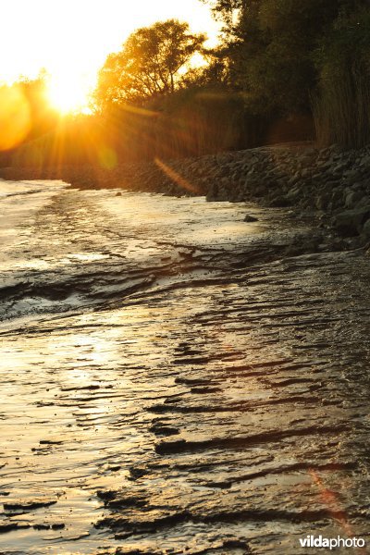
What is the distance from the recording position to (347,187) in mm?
14695

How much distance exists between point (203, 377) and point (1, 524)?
1.86 meters

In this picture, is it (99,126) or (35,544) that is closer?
(35,544)

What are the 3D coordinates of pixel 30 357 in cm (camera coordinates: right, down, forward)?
(-111, 58, 559)

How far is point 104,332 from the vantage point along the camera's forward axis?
20.6 feet

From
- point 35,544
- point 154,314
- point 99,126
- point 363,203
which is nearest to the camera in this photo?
point 35,544

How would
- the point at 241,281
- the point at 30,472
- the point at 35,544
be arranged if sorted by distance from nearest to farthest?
the point at 35,544, the point at 30,472, the point at 241,281

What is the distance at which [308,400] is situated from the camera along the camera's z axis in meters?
4.08

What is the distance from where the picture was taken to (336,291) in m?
6.81

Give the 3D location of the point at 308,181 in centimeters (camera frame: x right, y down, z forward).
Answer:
(278, -215, 1750)

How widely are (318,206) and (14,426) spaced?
10.9 meters

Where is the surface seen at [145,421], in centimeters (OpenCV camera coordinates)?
(-20, 74, 399)

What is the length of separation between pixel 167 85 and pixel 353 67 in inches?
1725

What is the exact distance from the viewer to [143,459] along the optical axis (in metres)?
3.52

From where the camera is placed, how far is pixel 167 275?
9.14 metres

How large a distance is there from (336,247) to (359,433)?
6360 mm

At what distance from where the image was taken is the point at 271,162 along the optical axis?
72.3ft

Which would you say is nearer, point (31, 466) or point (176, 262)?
point (31, 466)

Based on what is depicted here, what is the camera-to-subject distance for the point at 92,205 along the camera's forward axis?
2089cm

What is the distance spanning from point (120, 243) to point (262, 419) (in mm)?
8051

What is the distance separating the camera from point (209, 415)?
13.1ft

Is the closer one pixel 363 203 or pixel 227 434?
pixel 227 434

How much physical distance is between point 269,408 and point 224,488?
0.89 metres
